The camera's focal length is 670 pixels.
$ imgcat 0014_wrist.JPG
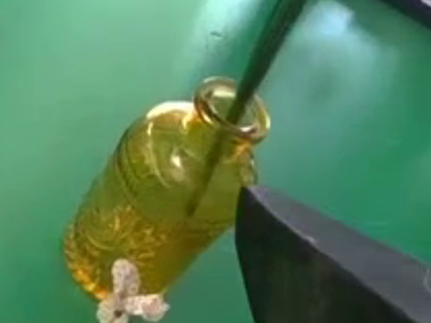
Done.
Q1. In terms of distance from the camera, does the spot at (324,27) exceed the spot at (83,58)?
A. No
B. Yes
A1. B. Yes

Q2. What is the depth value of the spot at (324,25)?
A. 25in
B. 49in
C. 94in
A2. A. 25in

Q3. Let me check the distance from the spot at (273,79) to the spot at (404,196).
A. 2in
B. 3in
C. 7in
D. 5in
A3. D. 5in

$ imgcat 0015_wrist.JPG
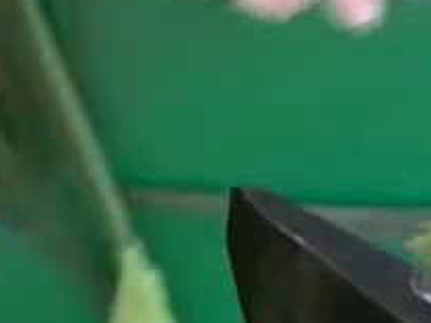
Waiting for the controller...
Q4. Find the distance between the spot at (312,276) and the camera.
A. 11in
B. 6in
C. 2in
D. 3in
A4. D. 3in

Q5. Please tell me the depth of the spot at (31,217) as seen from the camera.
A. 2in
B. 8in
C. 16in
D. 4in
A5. B. 8in

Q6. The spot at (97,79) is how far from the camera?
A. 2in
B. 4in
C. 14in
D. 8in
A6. D. 8in

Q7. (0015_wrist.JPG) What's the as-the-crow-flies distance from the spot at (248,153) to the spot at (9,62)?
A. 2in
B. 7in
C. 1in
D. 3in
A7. D. 3in

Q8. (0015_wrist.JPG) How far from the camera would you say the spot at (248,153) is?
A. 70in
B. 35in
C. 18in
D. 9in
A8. D. 9in

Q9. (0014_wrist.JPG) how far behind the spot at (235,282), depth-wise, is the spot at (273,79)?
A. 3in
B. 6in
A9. B. 6in

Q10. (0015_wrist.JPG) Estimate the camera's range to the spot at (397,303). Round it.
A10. 3in

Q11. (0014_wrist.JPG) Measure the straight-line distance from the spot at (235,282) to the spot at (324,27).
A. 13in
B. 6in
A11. A. 13in

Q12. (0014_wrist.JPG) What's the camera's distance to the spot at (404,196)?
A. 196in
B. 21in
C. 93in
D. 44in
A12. B. 21in

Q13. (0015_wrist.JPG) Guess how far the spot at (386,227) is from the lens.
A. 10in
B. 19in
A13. A. 10in

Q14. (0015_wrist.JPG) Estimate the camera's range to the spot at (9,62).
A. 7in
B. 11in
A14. A. 7in

